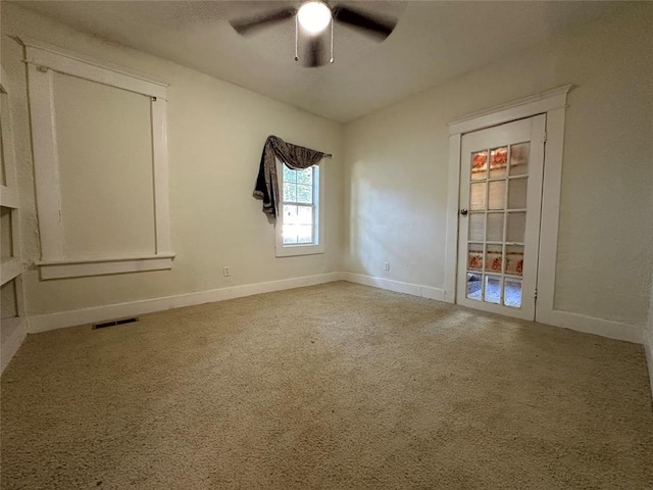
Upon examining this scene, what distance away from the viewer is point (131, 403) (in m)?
1.28

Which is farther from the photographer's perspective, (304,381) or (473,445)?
(304,381)

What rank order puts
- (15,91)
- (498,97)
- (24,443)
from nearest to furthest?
1. (24,443)
2. (15,91)
3. (498,97)

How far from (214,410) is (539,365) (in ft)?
6.20

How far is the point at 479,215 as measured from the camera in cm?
282

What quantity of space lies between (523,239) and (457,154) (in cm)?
111

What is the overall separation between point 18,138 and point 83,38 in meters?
1.00

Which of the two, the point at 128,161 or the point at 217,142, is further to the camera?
the point at 217,142

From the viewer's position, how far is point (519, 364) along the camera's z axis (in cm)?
168

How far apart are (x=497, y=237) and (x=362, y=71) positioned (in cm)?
219

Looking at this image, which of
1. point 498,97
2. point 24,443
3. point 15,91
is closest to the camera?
point 24,443

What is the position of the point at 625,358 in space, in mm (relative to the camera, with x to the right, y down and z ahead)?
(1970, 748, 1760)

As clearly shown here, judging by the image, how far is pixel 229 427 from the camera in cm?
113

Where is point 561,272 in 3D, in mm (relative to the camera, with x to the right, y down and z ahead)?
(2028, 233, 2307)

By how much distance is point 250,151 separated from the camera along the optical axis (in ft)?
10.8

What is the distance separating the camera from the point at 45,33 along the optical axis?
212cm

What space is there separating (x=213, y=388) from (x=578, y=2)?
11.5ft

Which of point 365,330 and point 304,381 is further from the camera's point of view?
point 365,330

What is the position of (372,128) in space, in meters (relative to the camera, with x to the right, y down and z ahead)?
(0.66, -1.66, 3.81)

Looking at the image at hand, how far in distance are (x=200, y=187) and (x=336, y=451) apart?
2773mm

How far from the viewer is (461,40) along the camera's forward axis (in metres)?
2.31

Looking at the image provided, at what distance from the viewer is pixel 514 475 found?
920 millimetres

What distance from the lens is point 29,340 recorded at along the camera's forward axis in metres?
1.99
